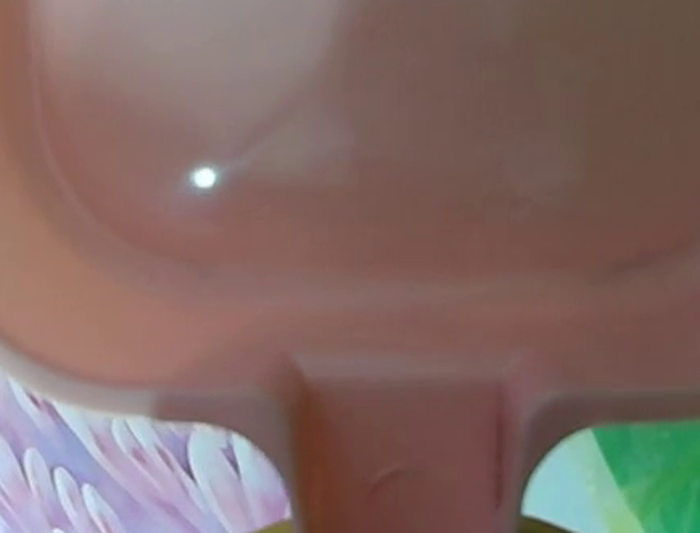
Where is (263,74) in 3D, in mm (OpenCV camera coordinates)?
(-13, -27, 93)

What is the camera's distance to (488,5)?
0.290 feet

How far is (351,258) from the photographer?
0.315 feet

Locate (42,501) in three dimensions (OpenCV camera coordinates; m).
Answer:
(-0.206, 0.158, 0.393)

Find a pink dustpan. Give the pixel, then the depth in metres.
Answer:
(401,108), 0.092 metres

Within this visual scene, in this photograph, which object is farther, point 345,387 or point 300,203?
point 300,203

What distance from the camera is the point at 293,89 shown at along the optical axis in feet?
0.305

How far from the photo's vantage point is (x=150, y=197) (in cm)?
9.7

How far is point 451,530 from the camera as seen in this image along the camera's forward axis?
64 millimetres

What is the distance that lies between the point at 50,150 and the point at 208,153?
2.6cm

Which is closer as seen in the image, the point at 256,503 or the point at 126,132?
the point at 126,132

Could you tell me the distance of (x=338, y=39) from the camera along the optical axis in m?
0.091

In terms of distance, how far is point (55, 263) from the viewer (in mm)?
90

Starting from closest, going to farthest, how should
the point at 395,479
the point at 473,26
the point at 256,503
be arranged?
the point at 395,479 < the point at 473,26 < the point at 256,503

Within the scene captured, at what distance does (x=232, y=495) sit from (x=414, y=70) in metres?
0.352

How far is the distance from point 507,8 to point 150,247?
0.062 m

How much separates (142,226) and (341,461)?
0.167 ft

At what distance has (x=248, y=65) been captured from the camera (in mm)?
93
